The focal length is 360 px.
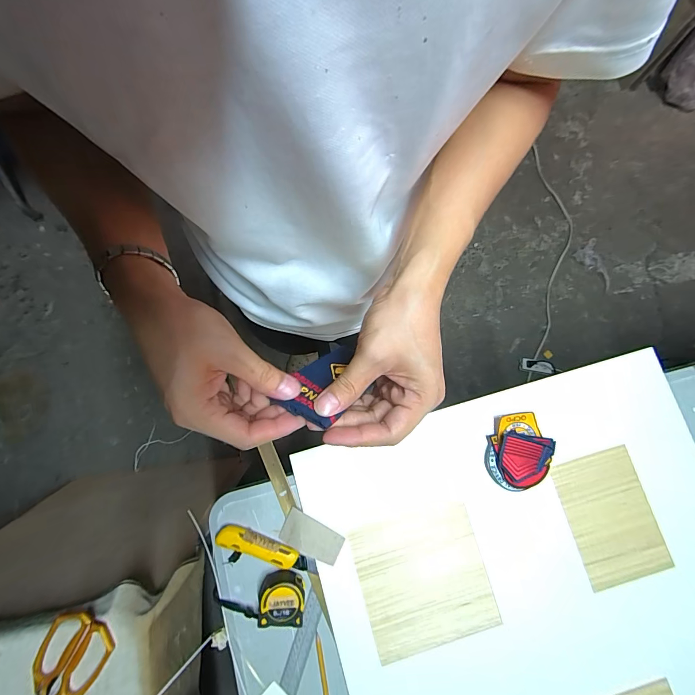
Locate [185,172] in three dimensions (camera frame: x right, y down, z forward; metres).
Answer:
(-0.112, -0.121, 0.246)

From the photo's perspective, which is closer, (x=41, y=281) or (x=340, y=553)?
(x=340, y=553)

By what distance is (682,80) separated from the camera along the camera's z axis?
144.6 cm

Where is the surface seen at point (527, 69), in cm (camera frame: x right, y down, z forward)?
(13.4, -20.7, 26.6)

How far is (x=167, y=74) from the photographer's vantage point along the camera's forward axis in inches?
7.09

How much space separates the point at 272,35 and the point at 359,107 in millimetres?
60

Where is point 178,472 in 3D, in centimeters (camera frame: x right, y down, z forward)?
(-56.5, 41.9, 119.8)

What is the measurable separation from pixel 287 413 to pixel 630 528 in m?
0.647

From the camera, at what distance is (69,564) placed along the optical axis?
78.7 cm

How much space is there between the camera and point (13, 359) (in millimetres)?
1357

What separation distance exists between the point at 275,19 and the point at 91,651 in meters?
0.789

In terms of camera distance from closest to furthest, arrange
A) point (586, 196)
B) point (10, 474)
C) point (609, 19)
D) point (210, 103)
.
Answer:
point (210, 103) → point (609, 19) → point (10, 474) → point (586, 196)

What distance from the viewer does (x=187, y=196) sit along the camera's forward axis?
268 mm

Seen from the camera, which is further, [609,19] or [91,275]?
[91,275]

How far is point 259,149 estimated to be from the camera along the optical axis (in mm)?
229

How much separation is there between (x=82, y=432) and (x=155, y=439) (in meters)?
0.262

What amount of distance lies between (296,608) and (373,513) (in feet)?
0.583

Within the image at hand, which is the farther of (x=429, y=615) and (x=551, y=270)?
(x=551, y=270)

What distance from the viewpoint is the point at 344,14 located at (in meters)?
0.159

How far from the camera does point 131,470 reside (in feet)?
4.073

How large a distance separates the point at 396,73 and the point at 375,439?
0.220m

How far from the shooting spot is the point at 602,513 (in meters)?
0.586

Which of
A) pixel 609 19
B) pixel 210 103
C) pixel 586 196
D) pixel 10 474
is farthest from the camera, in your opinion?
pixel 586 196
